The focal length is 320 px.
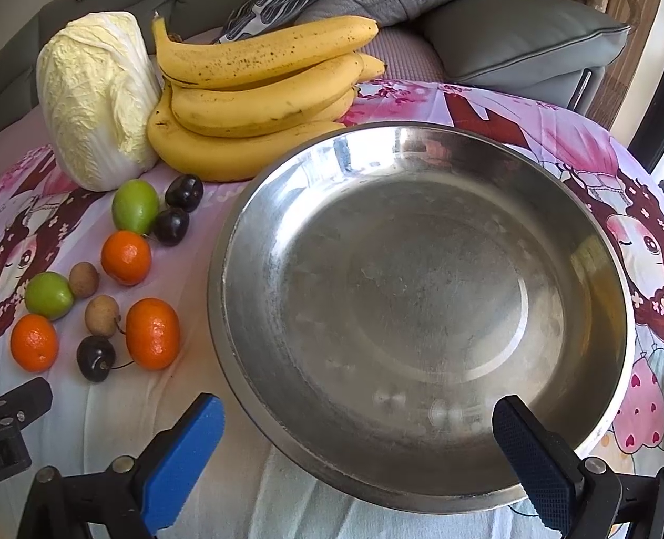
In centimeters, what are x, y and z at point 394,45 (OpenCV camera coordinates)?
(9.3, -37.1, 43.1)

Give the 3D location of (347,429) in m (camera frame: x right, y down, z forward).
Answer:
(0.006, 0.072, 0.133)

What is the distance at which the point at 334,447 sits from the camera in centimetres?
11.7

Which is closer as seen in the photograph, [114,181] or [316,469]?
[316,469]

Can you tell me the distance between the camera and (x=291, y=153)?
19.9 cm

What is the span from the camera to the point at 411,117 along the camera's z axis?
0.289 m

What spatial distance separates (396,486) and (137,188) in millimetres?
245

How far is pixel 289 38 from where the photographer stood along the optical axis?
19.9 cm

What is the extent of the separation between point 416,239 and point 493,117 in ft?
0.715

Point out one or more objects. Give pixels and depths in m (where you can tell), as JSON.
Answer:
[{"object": "cabbage", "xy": [92, 99]}, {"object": "steel bowl", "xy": [244, 225], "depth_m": 0.172}]

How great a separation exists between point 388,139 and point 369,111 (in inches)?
4.27

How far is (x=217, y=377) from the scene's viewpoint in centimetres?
15.3

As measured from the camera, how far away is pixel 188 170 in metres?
0.236

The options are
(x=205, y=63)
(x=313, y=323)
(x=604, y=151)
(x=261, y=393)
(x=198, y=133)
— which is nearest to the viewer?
(x=261, y=393)

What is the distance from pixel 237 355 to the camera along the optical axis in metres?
0.130

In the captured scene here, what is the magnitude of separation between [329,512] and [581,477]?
106 millimetres

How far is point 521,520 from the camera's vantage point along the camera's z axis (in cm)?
9.8

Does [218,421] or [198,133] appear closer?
[218,421]
